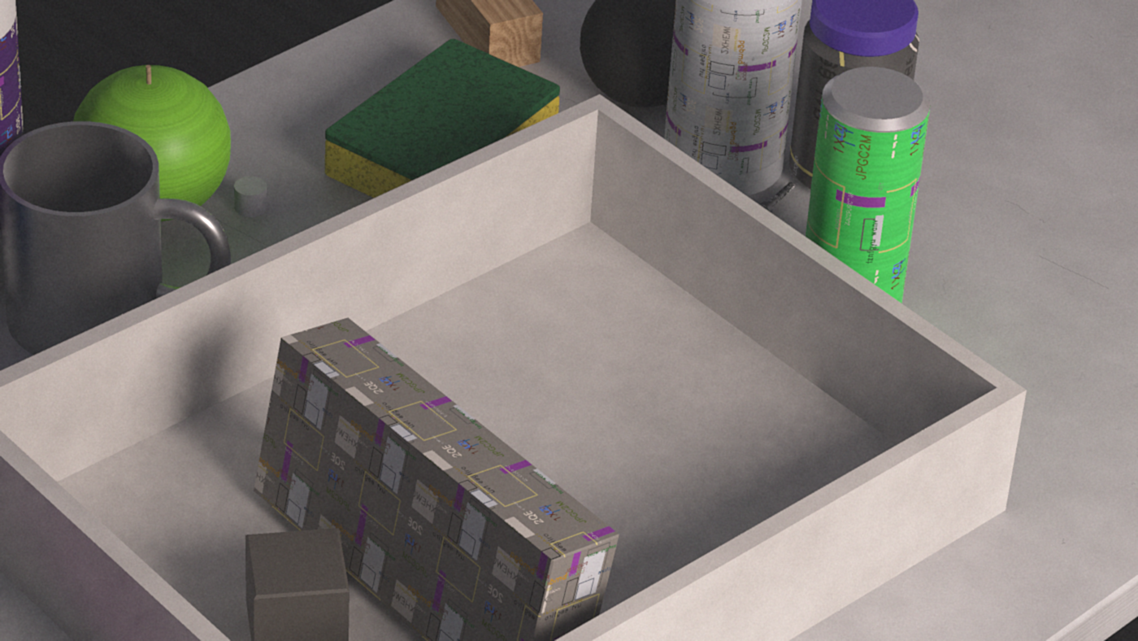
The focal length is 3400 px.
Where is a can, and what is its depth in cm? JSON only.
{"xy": [869, 172], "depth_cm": 166.3}
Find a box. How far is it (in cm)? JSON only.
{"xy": [425, 497], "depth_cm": 150.3}
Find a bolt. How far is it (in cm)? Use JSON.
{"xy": [777, 197], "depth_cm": 181.1}
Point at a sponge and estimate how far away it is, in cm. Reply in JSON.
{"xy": [435, 118], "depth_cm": 180.9}
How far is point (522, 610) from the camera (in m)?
1.471
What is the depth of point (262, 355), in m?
1.663
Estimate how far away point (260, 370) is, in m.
1.668
